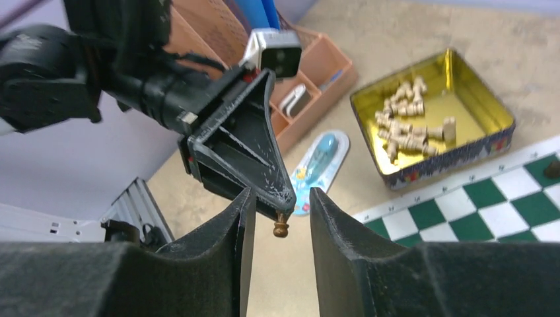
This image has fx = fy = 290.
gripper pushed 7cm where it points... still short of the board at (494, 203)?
Yes.
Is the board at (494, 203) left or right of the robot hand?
Right, I think.
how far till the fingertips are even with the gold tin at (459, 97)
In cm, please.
Approx. 27.3cm.
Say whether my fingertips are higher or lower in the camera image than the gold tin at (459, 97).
In the camera image, the fingertips appear lower than the gold tin at (459, 97).
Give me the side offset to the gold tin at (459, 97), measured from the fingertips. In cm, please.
Roughly 27.2cm right.
